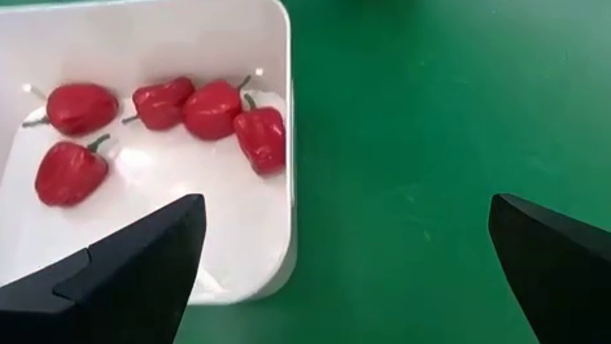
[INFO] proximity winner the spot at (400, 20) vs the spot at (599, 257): spot at (599, 257)
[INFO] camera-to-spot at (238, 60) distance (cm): 24.8
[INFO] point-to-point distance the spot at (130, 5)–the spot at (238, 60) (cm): 6.3
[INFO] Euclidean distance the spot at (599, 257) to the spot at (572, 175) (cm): 19.6
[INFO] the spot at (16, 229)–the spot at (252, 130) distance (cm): 15.5
